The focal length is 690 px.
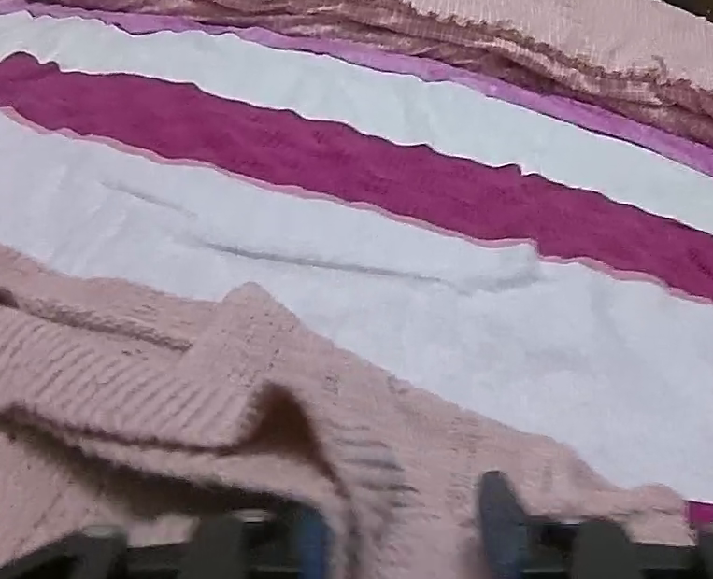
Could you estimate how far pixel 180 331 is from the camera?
10.07 inches

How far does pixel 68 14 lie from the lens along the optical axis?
2.830 ft

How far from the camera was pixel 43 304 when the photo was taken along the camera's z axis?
0.812 ft

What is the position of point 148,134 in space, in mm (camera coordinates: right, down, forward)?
(-143, -107, 455)

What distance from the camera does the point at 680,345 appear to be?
13.33 inches

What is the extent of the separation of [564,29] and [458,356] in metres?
0.913

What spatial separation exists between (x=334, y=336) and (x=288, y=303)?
28 mm

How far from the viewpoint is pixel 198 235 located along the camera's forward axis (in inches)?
13.02

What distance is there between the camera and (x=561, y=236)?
0.451 m

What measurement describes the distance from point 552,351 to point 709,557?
0.234 metres

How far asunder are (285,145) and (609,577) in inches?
17.64

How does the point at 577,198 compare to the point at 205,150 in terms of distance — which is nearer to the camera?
the point at 205,150

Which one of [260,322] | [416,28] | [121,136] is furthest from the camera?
[416,28]

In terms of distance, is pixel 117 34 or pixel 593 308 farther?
pixel 117 34

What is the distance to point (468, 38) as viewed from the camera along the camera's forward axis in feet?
3.121

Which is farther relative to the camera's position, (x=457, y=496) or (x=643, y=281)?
(x=643, y=281)

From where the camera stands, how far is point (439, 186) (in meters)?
0.486

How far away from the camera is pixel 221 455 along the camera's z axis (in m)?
0.142

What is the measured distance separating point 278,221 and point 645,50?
2.982 ft

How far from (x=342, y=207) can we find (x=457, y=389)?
0.542 feet

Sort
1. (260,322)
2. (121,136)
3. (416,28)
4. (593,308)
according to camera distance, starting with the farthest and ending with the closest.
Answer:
(416,28) > (121,136) > (593,308) > (260,322)

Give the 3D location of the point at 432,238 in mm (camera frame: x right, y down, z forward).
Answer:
(42, -28, 384)

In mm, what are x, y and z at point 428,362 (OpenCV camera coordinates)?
(29, 29, 277)
